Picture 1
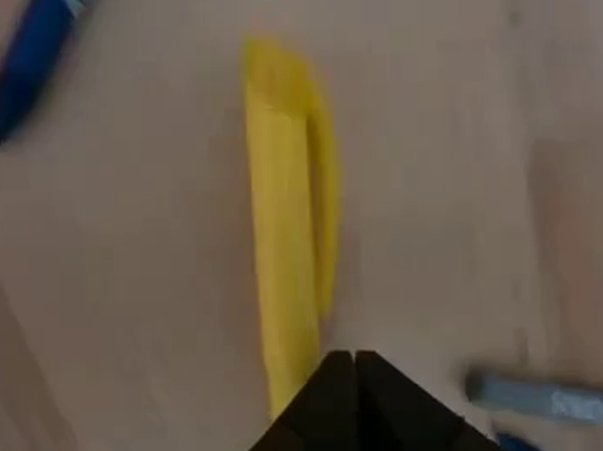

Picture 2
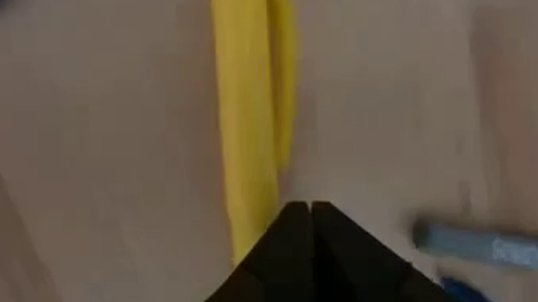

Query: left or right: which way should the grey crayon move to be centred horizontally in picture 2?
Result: left
